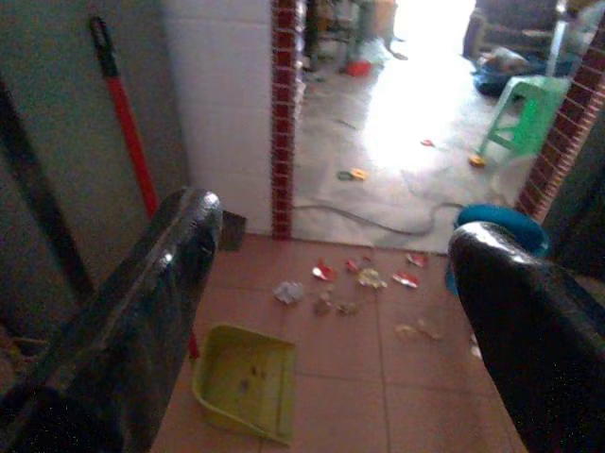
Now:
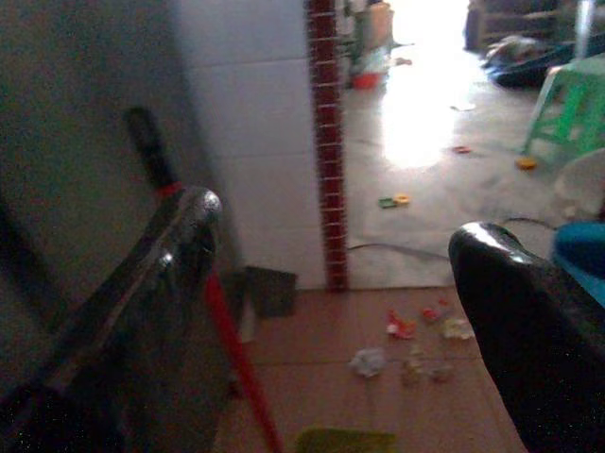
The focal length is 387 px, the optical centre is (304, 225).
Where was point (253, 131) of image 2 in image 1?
[219, 82]
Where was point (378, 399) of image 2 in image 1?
[290, 320]
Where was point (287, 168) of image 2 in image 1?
[246, 119]
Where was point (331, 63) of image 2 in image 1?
[289, 32]
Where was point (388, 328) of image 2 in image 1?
[314, 271]
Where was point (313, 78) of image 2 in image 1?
[273, 42]
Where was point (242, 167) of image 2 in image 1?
[207, 113]
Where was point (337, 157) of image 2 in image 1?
[289, 115]
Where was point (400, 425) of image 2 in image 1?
[302, 339]
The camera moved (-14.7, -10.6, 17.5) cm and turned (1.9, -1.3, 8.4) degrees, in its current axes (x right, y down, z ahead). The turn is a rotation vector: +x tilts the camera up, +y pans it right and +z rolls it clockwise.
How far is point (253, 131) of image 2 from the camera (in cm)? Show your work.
Same point in image 1: (219, 82)
Lens distortion: small
Without the rotation = (219, 82) rotated by (-1.9, 1.3, -8.4) degrees = (210, 110)
Disparity in x = 210 − 253 = -43 px
Pixels from centre = 210 − 304 = -94 px
Depth = (focal length × move right − pixels from centre × move ahead) ÷ disparity = (387 × (-14.7) − (-94) × 17.5) ÷ (-43) = (-5688.9 − (-1645)) ÷ (-43) = -4043.9 ÷ (-43) = 94.0 cm
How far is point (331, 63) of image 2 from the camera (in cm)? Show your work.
Same point in image 1: (289, 32)
Lens distortion: small
Without the rotation = (289, 32) rotated by (-1.9, 1.3, -8.4) degrees = (271, 52)
Disparity in x = 271 − 331 = -60 px
Pixels from centre = 271 − 304 = -33 px
Depth = (focal length × move right − pixels from centre × move ahead) ÷ disparity = (387 × (-14.7) − (-33) × 17.5) ÷ (-60) = (-5688.9 − (-577.5)) ÷ (-60) = -5111.4 ÷ (-60) = 85.2 cm
